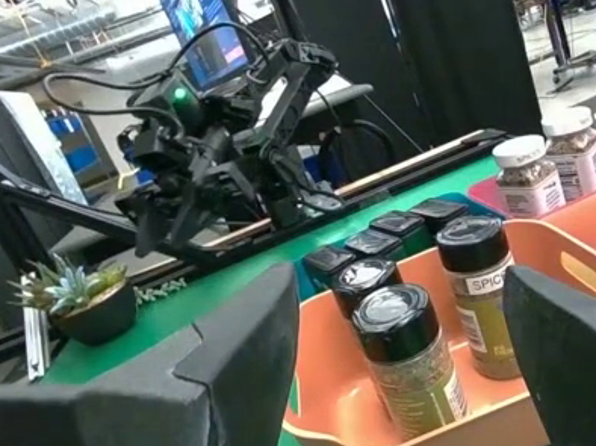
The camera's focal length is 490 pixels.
> What is the distance between the camera and the orange bin at 347,407?
Approx. 0.358 m.
> Left/right offset of the orange bin at 347,407 with respect to the end effector?
Left by 0.018 m.
